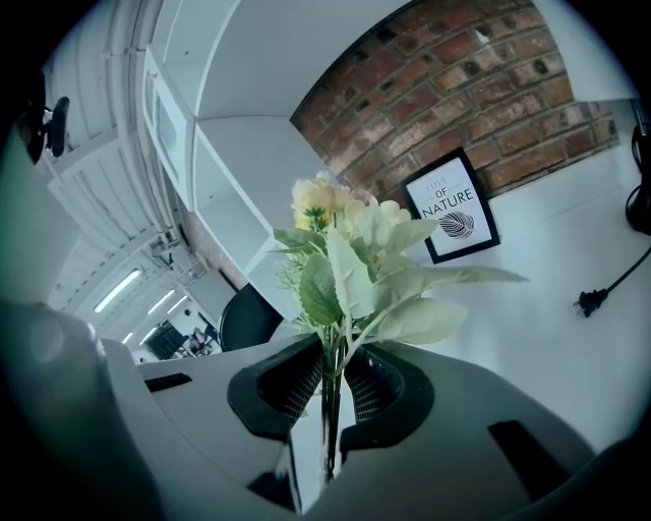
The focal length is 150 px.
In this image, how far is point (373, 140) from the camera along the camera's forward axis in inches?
12.58

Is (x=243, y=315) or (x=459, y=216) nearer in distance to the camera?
(x=459, y=216)

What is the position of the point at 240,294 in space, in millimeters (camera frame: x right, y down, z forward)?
(-276, 105, 418)

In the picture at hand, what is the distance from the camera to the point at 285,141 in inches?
10.71

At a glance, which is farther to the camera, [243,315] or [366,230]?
[243,315]

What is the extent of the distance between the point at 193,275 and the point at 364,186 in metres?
2.575

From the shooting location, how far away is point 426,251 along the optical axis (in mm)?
327

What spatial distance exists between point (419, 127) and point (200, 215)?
0.602 metres

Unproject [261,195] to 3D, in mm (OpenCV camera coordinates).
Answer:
(-104, -95, 207)

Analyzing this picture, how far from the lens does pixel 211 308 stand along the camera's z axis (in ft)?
5.785

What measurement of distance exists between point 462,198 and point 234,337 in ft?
2.135

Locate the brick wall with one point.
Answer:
(448, 92)

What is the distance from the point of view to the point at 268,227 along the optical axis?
0.207 metres

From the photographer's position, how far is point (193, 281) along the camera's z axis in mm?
1724

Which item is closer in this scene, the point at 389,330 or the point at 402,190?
the point at 389,330

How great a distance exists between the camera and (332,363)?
0.095m

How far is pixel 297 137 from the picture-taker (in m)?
0.302

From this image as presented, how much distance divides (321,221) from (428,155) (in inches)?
13.79
